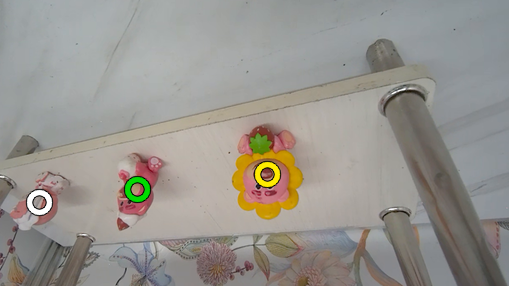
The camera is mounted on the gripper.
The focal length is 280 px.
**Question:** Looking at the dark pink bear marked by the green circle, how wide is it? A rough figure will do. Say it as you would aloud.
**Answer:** Three centimetres.

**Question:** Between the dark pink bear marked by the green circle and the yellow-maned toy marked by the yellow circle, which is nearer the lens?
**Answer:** The yellow-maned toy.

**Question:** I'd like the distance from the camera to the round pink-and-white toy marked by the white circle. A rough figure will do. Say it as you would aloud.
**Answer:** Thirty-one centimetres.

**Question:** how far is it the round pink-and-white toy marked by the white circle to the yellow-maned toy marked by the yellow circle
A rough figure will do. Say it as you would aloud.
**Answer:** Twenty-six centimetres.

